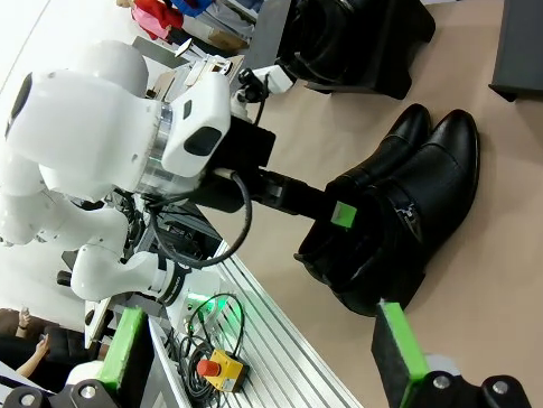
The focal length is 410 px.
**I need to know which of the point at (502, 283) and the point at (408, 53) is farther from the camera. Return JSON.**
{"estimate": "point at (408, 53)"}

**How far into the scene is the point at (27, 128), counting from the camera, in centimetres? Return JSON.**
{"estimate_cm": 27.6}

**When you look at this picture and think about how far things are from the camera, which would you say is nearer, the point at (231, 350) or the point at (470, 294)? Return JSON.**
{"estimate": "point at (470, 294)"}

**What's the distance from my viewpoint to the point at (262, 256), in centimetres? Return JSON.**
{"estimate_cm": 75.9}

